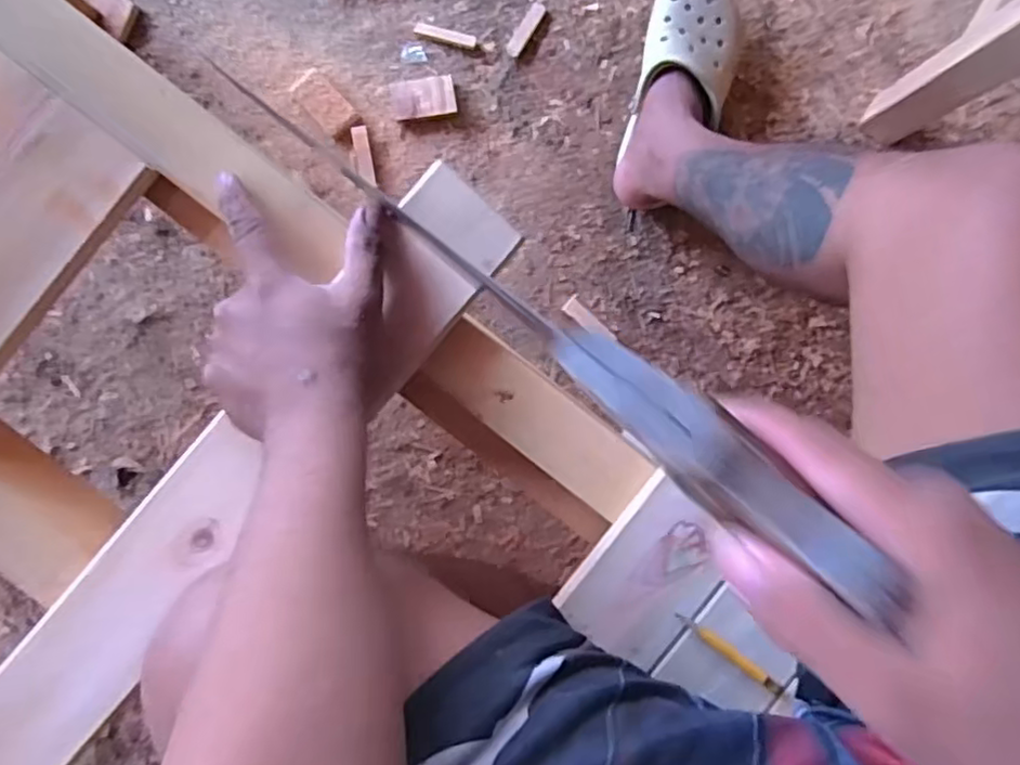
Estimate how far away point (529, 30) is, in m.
0.870
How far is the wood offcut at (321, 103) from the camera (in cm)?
85.3
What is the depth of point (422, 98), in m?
0.843
